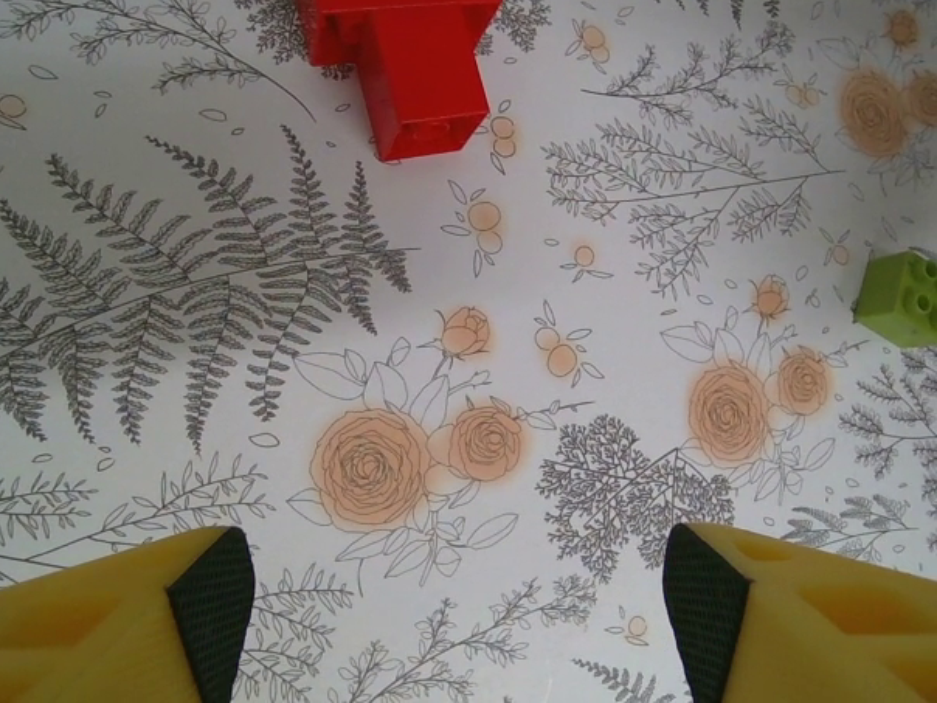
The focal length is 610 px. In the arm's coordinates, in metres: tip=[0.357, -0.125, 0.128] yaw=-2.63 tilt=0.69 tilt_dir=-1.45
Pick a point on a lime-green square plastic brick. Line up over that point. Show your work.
Lime-green square plastic brick: pixel (897, 300)
Going straight down, the gripper lands at: (355, 493)
Error right in the image ≈ 0.227 m
Error up in the image ≈ 0.073 m
Image right, in the arm's axes = (cos(yaw), sin(yaw)) = (cos(-2.63), sin(-2.63)) = (-0.872, -0.490)
Image up, in the arm's axes = (-sin(yaw), cos(yaw)) = (0.490, -0.872)
Move = error right × image right + error up × image up = 0.227 × (-0.872, -0.490) + 0.073 × (0.490, -0.872) = (-0.162, -0.175) m
New position = tip + move = (0.357, -0.125) + (-0.162, -0.175) = (0.195, -0.300) m
Distance to move = √((-0.162)² + (-0.175)²) = 0.238 m
Lined up before moving (within 0.02 m)? 0.238 ≥ 0.02, so no
